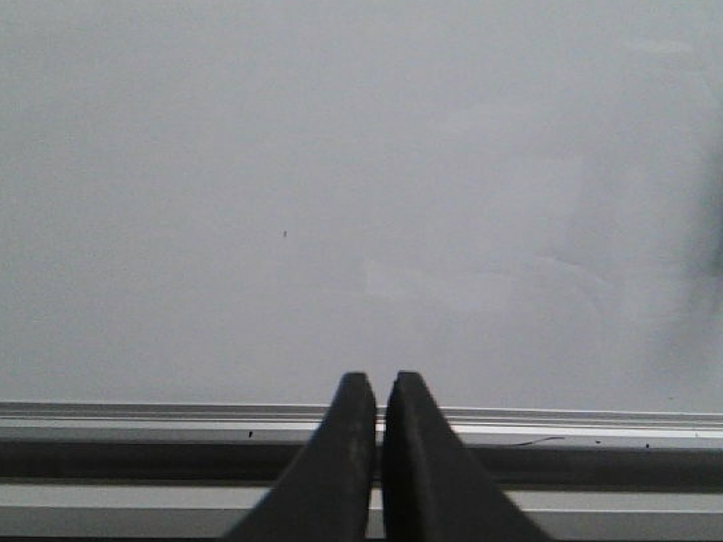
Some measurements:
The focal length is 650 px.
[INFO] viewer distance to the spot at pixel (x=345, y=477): 80 millimetres.
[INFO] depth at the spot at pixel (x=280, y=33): 239 millimetres.
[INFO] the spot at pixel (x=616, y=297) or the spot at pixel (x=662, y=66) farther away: The spot at pixel (x=616, y=297).
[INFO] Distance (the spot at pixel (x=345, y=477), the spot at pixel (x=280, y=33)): 197 millimetres.
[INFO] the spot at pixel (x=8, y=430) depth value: 295 millimetres.
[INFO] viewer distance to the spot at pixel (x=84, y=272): 273 millimetres.
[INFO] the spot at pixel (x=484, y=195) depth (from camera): 264 millimetres.
